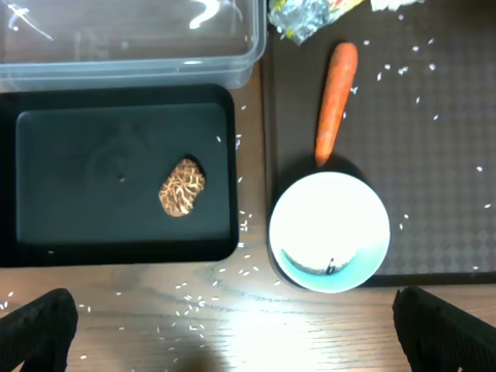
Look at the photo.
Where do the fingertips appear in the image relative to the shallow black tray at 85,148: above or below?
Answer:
In the image, the fingertips are below the shallow black tray at 85,148.
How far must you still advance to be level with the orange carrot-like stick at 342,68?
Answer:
It's 31.0 centimetres.
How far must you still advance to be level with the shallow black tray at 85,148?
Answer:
It's 29.9 centimetres.
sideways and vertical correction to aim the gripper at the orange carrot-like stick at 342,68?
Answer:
It needs 11.5 centimetres right and 2.7 centimetres up.
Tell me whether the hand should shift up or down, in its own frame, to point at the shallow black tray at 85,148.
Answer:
Shift down.
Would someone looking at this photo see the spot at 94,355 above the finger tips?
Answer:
No.
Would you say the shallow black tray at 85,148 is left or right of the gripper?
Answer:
Left!
